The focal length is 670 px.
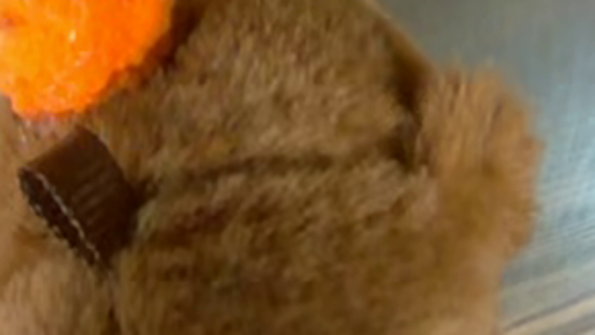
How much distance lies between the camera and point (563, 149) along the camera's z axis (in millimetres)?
182

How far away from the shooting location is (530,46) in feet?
0.565

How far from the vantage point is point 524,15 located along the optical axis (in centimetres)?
16.9

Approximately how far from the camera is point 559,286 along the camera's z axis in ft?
0.645

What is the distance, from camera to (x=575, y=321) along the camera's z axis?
0.201 meters

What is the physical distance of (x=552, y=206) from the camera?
188 mm

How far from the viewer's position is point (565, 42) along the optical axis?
172mm

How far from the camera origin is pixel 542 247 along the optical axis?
19.2cm
